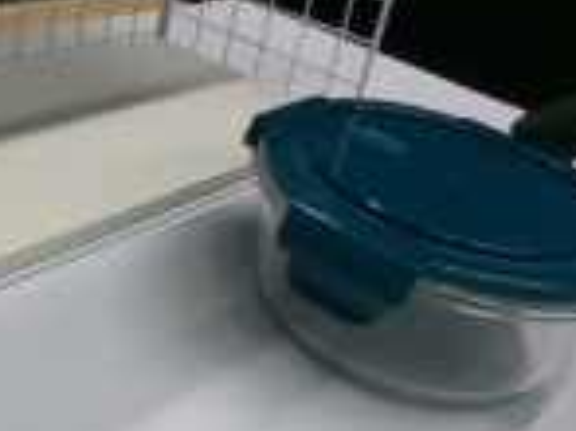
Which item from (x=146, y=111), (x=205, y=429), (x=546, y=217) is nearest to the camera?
(x=205, y=429)

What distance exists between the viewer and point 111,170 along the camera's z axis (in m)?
0.40

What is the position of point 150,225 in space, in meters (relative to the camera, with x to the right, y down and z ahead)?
(-0.063, 0.004, 0.386)

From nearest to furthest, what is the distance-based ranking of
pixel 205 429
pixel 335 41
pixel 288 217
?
pixel 205 429
pixel 288 217
pixel 335 41

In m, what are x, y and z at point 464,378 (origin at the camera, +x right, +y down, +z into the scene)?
(0.064, 0.062, 0.339)

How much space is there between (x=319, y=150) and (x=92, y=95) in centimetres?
17.5

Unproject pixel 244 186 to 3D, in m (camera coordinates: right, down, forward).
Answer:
(-0.024, -0.015, 0.445)

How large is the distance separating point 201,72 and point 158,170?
15.0cm

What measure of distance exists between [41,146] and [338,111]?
0.14m

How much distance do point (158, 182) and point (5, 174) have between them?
73 millimetres

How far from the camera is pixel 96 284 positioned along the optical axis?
1.109 feet

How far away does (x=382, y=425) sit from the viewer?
0.31 meters

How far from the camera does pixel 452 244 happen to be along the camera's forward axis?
1.040ft

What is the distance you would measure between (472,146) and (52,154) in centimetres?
18.8

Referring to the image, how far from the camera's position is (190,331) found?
0.33 m

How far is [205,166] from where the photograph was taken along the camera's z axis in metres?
0.43

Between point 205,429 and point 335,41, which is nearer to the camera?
point 205,429

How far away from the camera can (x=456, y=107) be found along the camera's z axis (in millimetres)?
644

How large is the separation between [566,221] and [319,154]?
96mm

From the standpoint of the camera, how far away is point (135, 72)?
51.3cm

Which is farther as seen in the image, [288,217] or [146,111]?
[146,111]

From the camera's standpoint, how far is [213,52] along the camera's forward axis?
0.62 m

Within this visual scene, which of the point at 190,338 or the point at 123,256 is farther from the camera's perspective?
the point at 123,256
